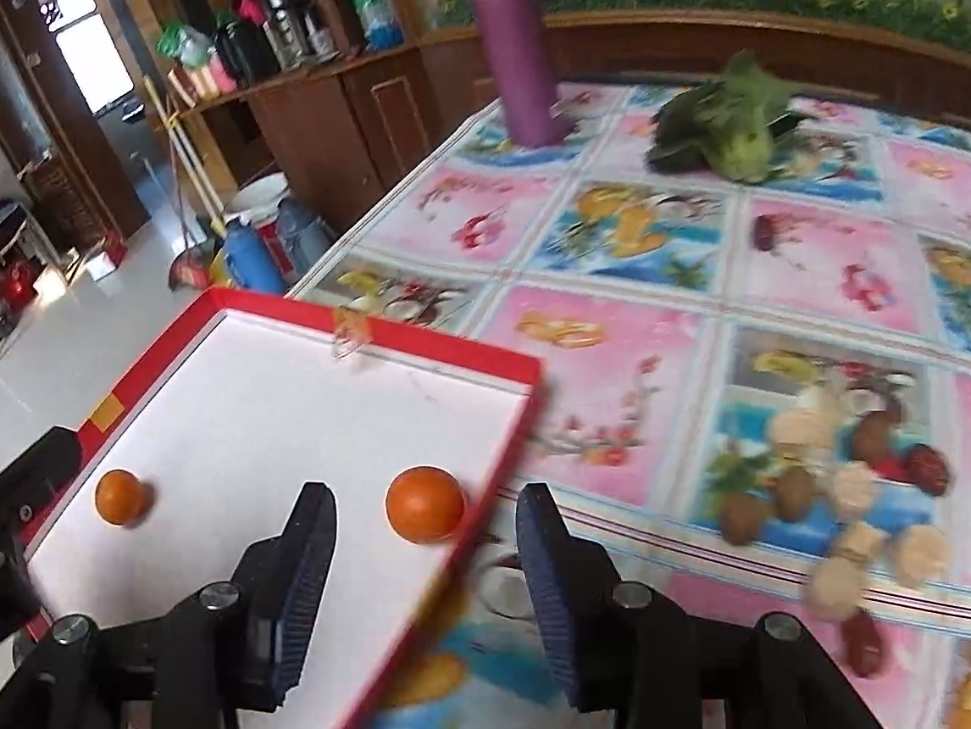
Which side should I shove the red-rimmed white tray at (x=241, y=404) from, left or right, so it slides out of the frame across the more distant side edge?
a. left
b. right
a.
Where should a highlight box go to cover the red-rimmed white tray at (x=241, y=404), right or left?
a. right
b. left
b.
